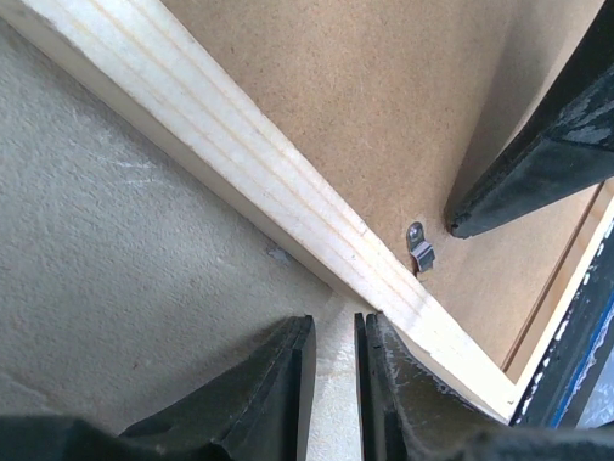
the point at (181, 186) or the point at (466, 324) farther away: The point at (466, 324)
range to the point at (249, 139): 10.9 cm
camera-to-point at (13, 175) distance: 9.5 cm
